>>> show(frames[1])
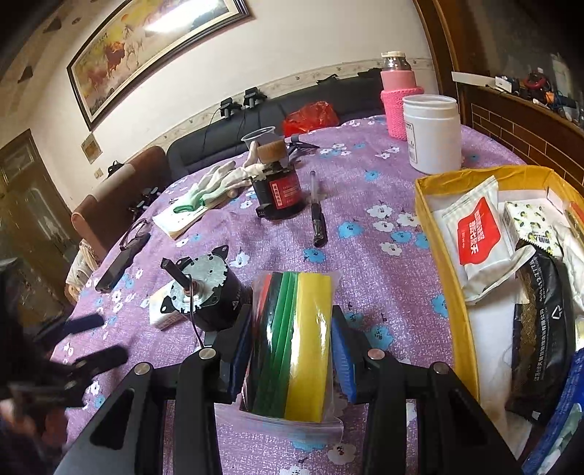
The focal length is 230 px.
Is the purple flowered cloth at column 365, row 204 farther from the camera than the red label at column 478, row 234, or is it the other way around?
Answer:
the purple flowered cloth
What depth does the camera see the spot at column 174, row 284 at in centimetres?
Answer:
17.4 centimetres
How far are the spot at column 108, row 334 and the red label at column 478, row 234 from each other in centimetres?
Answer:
43.6 centimetres
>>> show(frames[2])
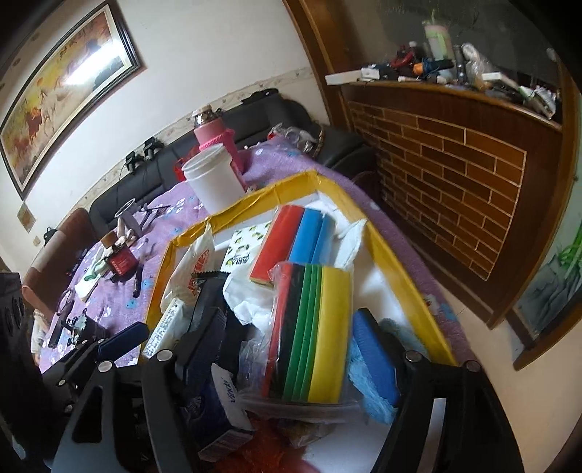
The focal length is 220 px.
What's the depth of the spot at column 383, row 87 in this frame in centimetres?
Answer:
62.8 centimetres
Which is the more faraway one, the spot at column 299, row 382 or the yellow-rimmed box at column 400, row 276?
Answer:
the yellow-rimmed box at column 400, row 276
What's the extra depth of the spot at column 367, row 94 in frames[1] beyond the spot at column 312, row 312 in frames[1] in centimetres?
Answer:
96.6 centimetres
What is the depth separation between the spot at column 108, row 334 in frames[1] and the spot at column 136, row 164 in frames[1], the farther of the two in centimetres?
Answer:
107.8 centimetres
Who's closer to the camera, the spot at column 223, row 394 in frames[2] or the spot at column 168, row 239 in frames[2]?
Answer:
the spot at column 223, row 394 in frames[2]
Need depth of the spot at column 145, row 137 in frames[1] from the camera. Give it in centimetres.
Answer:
151.1 centimetres
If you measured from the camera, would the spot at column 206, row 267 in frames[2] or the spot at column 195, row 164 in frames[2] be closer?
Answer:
the spot at column 206, row 267 in frames[2]
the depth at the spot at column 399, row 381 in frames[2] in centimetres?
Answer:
6.1 centimetres
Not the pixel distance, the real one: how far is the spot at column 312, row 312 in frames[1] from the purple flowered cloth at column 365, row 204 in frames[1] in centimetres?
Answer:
18.3 centimetres
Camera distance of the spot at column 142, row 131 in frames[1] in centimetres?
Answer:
146.6 centimetres
